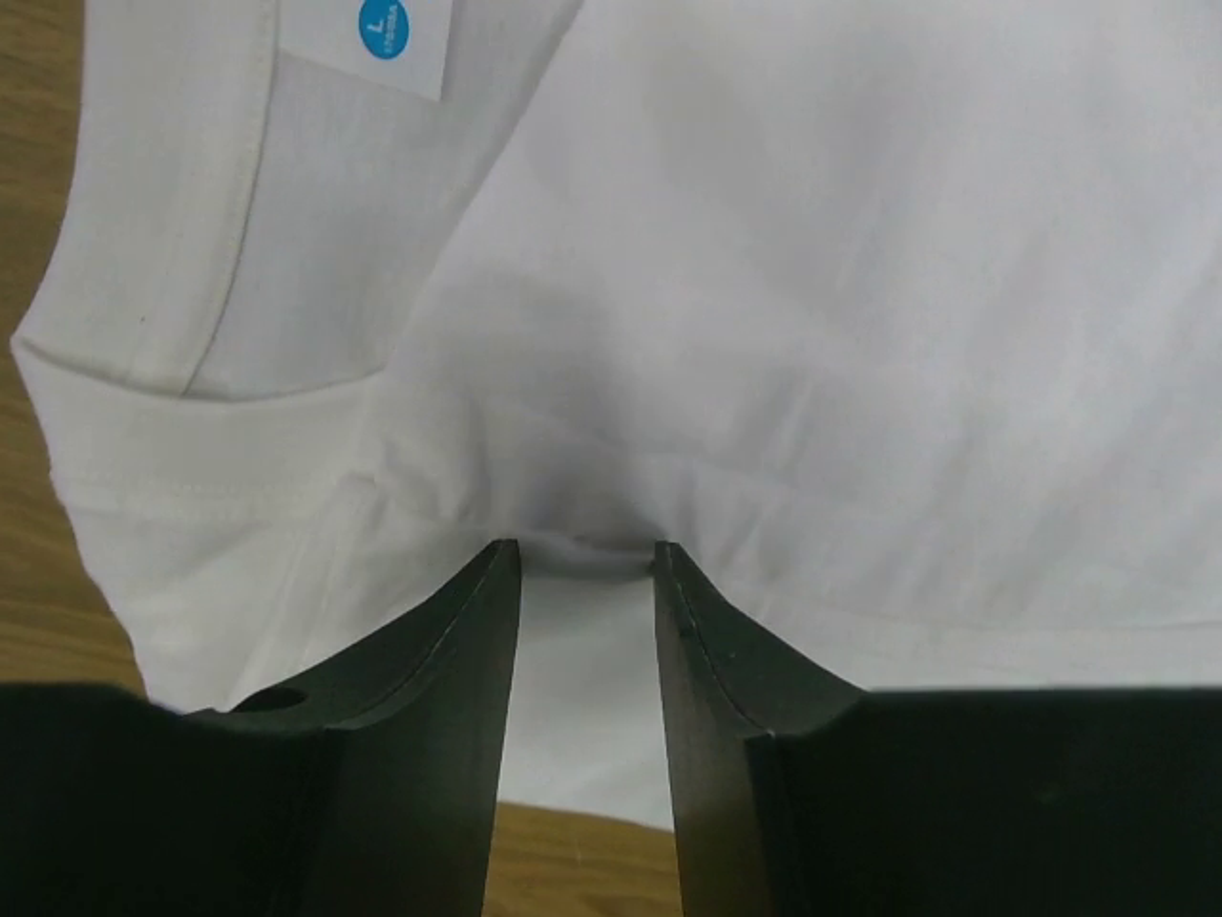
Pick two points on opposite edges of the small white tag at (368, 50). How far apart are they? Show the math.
Physical size ≈ 2.5 cm
Edge pixels: (285, 50), (445, 50)
Size in pixels = 445 - 285 = 160 px
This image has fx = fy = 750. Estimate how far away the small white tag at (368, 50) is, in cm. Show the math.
Distance = focal length × physical size / size in pixels = 750 × 2.5 / 160 = 11.7 cm
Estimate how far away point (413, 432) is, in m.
0.142
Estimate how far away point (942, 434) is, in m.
0.139
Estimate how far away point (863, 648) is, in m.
0.163
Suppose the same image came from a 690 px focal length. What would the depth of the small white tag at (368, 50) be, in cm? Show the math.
Distance = focal length × physical size / size in pixels = 690 × 2.5 / 160 = 10.8 cm
